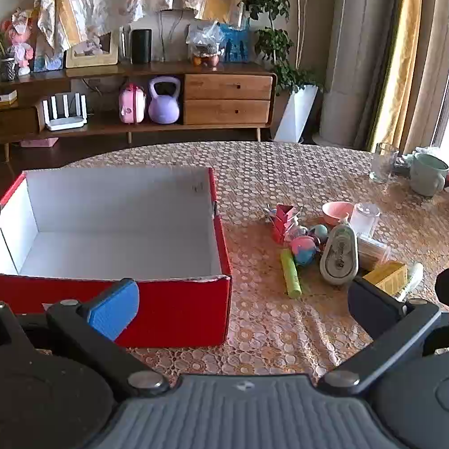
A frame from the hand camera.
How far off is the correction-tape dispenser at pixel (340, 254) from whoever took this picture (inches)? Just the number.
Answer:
16.7
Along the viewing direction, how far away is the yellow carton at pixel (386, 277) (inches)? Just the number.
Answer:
14.9
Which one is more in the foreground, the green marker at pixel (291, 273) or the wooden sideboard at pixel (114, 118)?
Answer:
green marker
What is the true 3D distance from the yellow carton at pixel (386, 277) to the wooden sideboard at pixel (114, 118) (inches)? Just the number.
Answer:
71.9
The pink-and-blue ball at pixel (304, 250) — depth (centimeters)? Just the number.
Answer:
43.9
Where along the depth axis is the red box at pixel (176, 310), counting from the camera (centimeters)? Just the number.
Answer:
28.6
